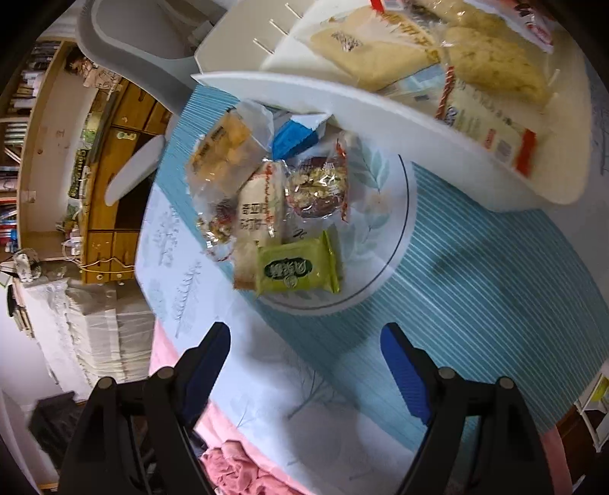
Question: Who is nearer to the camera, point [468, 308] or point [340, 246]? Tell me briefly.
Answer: It's point [468, 308].

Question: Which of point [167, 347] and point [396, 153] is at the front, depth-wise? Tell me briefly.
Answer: Point [396, 153], it seems.

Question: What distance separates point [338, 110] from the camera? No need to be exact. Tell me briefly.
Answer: It's about 5 inches away.

